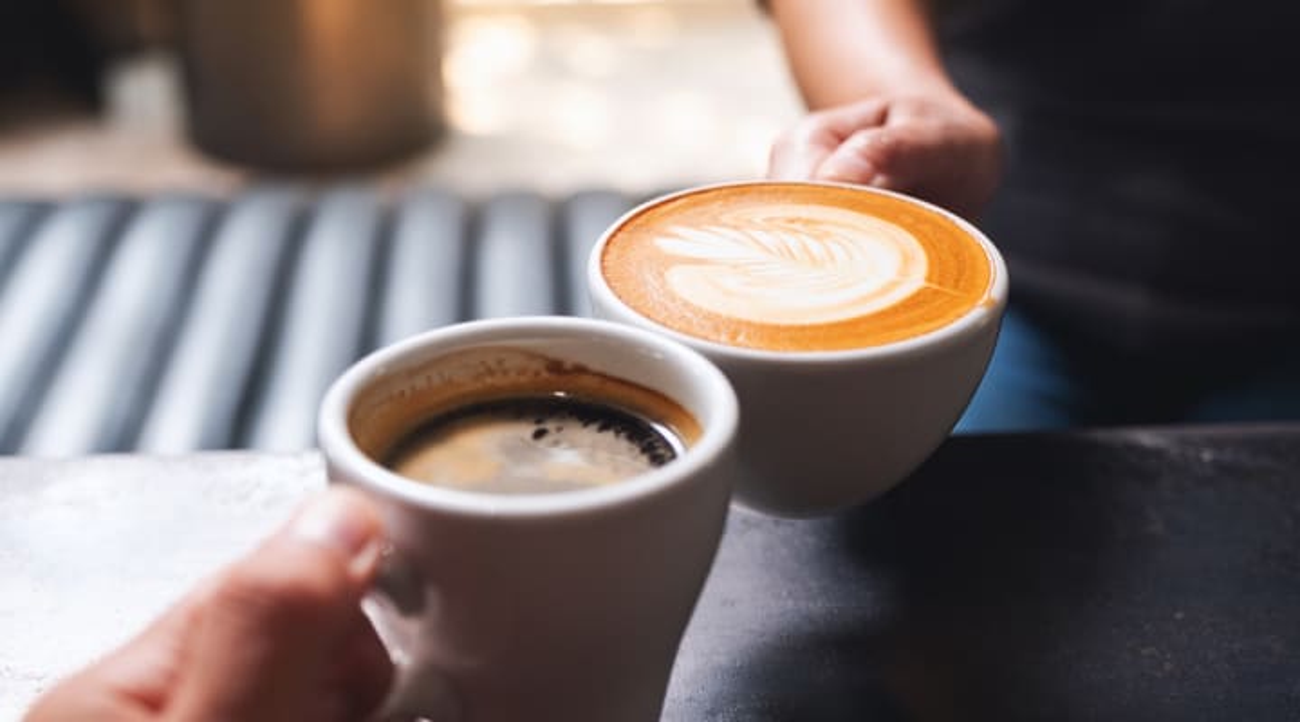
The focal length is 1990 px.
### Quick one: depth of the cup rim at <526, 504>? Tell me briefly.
Relative to the camera, the cup rim at <526, 504> sits at a depth of 0.385 metres.

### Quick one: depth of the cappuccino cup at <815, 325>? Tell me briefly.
Relative to the camera, the cappuccino cup at <815, 325> sits at a depth of 0.480 metres.

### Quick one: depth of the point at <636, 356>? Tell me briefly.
Relative to the camera, the point at <636, 356> sits at a depth of 0.447 metres.

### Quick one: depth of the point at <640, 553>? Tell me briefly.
Relative to the camera, the point at <640, 553> sits at a depth of 0.396 metres.

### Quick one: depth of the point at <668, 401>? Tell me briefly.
Relative to the camera, the point at <668, 401> sits at a depth of 0.442 metres.

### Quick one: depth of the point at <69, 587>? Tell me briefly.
Relative to the camera, the point at <69, 587> sits at a depth of 0.511 metres.

